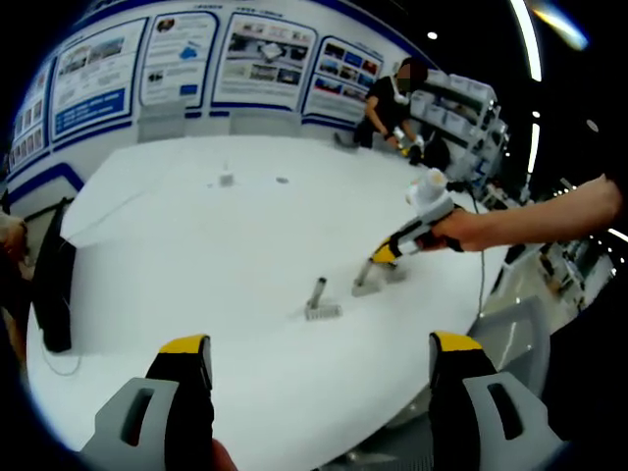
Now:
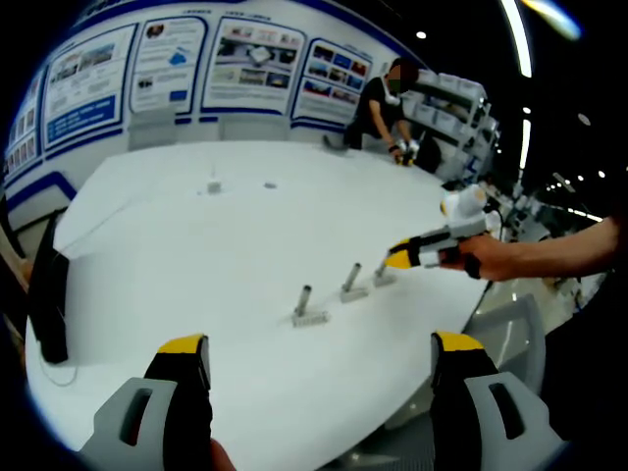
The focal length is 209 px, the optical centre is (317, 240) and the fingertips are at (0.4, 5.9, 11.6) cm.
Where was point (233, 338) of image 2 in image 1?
[242, 332]
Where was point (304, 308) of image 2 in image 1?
[317, 301]
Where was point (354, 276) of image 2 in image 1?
[367, 270]
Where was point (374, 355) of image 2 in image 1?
[384, 350]
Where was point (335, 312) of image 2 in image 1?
[347, 306]
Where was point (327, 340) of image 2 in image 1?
[338, 335]
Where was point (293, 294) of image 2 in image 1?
[306, 288]
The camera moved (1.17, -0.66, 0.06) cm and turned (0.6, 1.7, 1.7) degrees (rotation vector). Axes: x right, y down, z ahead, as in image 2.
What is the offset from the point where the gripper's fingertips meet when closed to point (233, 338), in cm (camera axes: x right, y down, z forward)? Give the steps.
In image 1: (242, 332)
Lens distortion: too large to triangulate
Depth by eye ≈ 23.4 cm
Right of the camera ≈ -10.9 cm
Down from the camera ≈ 12.7 cm
Offset = (right, down, depth) − fingertips = (-10.9, 12.7, 23.4) − (0.4, 5.9, 11.6) = (-11.3, 6.8, 11.8) cm
Between the fingers? no
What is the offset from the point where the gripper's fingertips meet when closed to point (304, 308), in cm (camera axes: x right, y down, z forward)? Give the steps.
In image 1: (317, 301)
Lens distortion: small
Corrected for the turn = (317, 301) rotated by (-0.6, -1.7, -1.7) degrees = (313, 303)
Disparity in x = 313 − 304 = 9 px, too small to triangulate
Depth by eye ≈ 28.3 cm
Right of the camera ≈ -1.8 cm
Down from the camera ≈ 9.6 cm
Offset = (right, down, depth) − fingertips = (-1.8, 9.6, 28.3) − (0.4, 5.9, 11.6) = (-2.2, 3.7, 16.7) cm
Between the fingers? no
